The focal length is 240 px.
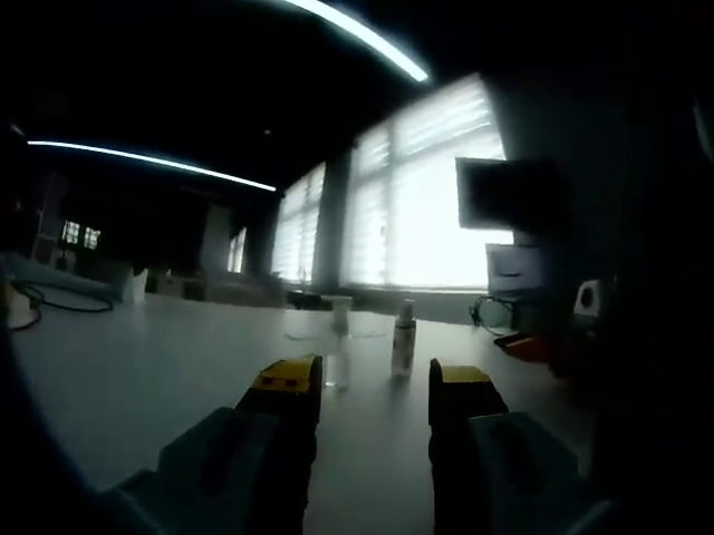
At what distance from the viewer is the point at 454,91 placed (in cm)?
150.1

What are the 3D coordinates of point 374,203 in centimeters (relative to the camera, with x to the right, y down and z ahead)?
(9.9, -48.8, 207.9)

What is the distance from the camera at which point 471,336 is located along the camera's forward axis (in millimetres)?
673

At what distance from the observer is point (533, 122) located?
93.3cm

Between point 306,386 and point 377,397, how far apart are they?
0.693 feet

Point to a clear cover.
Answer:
(339, 357)

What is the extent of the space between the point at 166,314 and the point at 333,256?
1962mm

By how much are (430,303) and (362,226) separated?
1.00m

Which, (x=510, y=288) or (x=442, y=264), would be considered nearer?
(x=510, y=288)

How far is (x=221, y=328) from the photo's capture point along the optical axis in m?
0.52

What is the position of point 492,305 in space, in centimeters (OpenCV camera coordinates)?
(53.9, 19.9, 87.2)

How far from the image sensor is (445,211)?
1.51m

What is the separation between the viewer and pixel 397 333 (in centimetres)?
33.2

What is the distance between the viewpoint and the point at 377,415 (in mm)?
206

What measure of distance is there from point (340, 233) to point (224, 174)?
2.31 metres

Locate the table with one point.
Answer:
(133, 367)

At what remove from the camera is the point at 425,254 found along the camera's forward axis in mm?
1590

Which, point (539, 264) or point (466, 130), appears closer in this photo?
point (539, 264)

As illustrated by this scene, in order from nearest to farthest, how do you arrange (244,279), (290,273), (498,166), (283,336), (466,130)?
(283,336) → (498,166) → (244,279) → (466,130) → (290,273)

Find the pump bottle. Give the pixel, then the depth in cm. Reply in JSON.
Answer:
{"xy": [403, 342], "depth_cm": 32.7}
